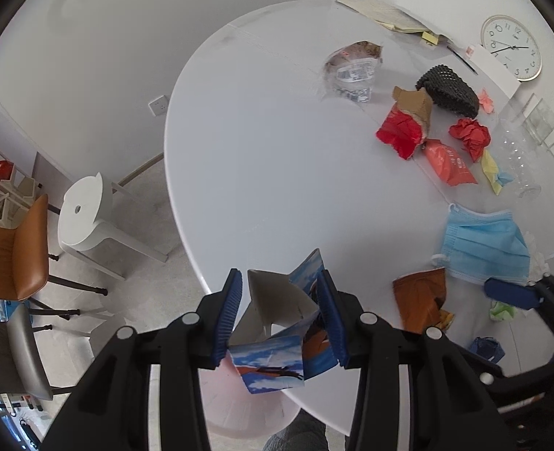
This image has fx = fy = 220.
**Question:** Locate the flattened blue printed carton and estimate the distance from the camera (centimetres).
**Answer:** (x=278, y=351), 8.4cm

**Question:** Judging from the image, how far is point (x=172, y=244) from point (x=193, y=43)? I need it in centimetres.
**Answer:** 93.0

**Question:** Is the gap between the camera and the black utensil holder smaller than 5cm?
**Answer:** not in view

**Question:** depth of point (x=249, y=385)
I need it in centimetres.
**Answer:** 8.9

